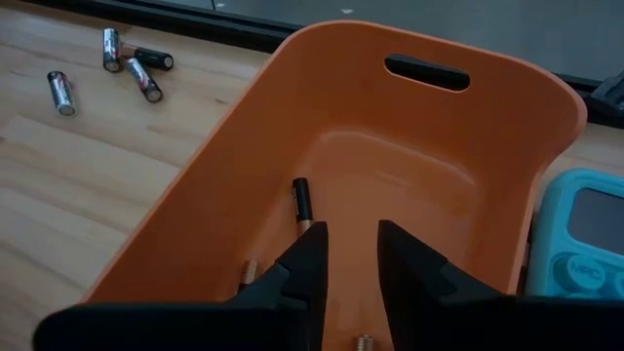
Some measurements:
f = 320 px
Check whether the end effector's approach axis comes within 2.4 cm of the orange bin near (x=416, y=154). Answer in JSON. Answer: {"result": false}
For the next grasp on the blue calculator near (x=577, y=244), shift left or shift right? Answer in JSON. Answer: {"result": "right"}
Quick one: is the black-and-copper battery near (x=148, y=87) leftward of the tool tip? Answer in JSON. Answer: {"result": true}
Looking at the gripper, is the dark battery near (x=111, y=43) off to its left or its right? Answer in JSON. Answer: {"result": "left"}
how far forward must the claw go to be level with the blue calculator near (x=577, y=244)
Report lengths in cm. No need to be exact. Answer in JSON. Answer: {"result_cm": 4}
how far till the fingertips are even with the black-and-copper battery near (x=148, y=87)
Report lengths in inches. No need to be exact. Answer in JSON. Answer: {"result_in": 7}
